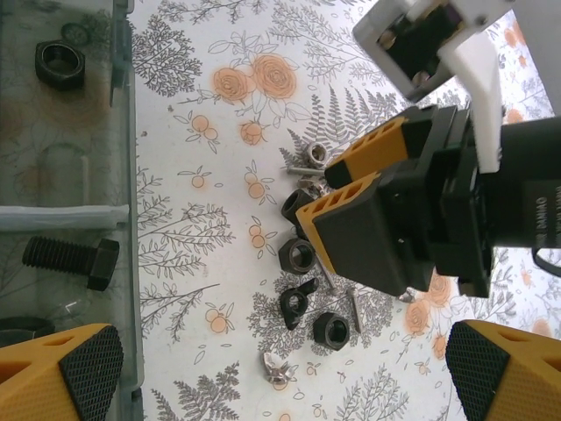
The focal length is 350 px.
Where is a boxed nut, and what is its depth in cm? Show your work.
Pixel: (60, 64)
Edges: (60, 40), (60, 90)
Size in pixels = 90 - 40 = 50 px
Real size ≈ 2.7 cm
Depth = focal length × real size / size in pixels = 350 × 2.7 / 50 = 18.9 cm
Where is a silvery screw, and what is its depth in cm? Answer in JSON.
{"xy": [352, 309], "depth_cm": 27.2}
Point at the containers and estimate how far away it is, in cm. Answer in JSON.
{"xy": [123, 219], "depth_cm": 16.7}
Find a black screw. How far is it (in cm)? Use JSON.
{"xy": [72, 260], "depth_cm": 17.2}
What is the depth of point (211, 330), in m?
0.218
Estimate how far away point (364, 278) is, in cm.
17.6
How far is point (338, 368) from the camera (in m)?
0.256
